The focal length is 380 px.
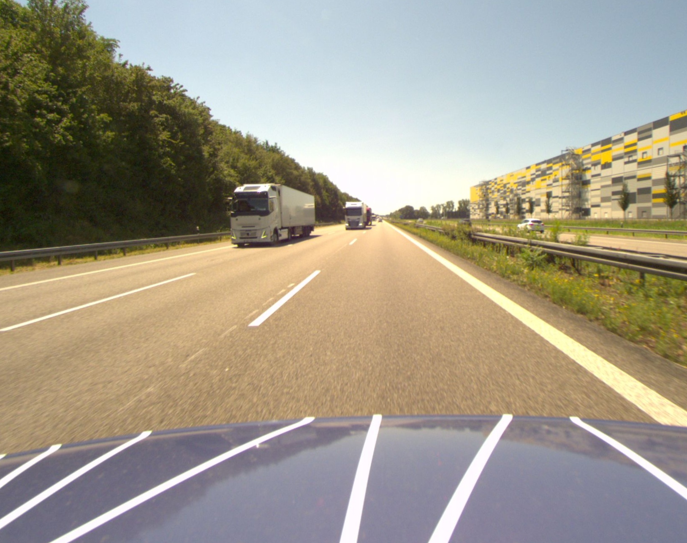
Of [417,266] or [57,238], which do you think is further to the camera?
[57,238]

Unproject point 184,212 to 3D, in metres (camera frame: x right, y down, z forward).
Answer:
(-13.91, -5.43, 35.20)

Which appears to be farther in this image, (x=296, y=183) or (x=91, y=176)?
(x=296, y=183)

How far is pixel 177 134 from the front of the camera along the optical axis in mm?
33930

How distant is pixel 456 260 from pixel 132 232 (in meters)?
23.4

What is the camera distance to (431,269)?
11.9 meters

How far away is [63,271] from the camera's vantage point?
50.3ft

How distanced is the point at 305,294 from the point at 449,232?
16477mm

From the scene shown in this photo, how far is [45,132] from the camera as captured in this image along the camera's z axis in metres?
19.7

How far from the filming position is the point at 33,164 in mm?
18767

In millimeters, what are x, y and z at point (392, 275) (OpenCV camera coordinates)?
(1461, 67, 11043)

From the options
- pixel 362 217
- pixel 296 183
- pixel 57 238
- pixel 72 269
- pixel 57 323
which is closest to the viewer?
pixel 57 323

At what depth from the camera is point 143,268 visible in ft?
49.9

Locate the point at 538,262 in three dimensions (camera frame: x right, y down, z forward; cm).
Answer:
(572, -27, 1078)

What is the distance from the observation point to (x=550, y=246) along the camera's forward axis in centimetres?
1002

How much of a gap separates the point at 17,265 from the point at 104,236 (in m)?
7.59

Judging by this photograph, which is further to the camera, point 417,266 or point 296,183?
point 296,183

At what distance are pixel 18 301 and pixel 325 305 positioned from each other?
730cm

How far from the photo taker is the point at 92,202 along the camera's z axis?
25.1 meters

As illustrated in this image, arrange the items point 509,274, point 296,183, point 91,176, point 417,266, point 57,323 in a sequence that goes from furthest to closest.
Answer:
point 296,183
point 91,176
point 417,266
point 509,274
point 57,323

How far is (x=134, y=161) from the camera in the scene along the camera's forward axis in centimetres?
2905

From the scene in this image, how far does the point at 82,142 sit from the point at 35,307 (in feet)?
59.6

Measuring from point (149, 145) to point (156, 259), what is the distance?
48.5 feet
